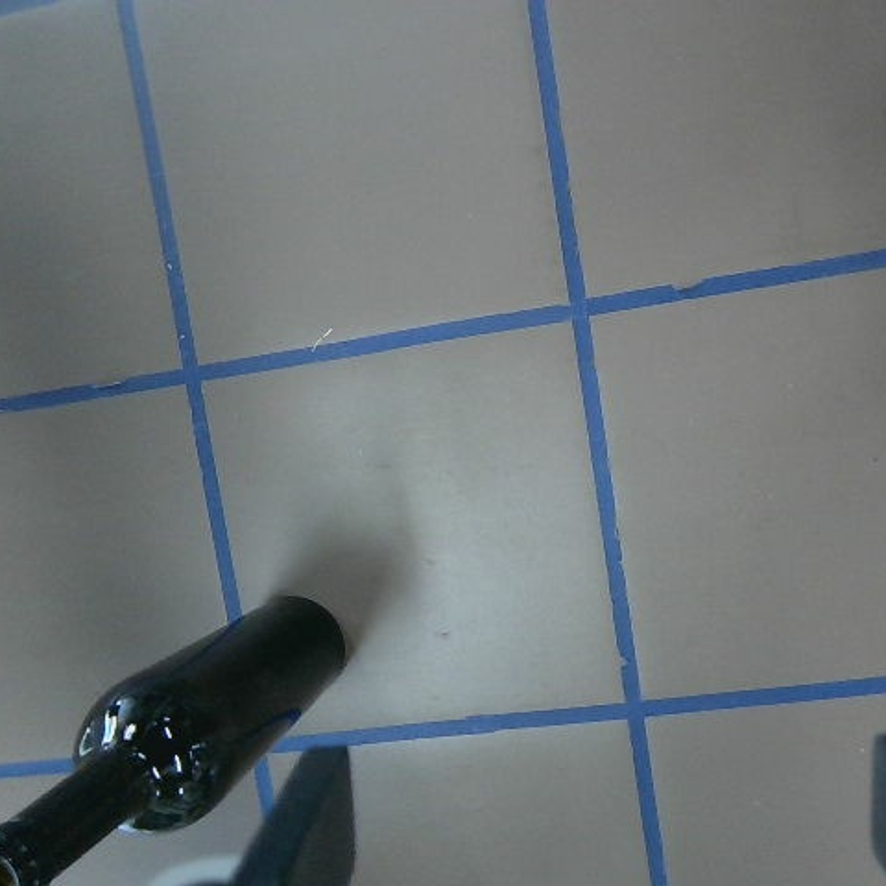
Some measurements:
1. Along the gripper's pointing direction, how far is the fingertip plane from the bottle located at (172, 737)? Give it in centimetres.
20.1 centimetres in the pointing direction.
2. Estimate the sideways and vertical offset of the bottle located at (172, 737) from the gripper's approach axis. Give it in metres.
The in-plane displacement from the gripper axis to the bottle located at (172, 737) amounts to 0.172 metres to the left and 0.087 metres down.
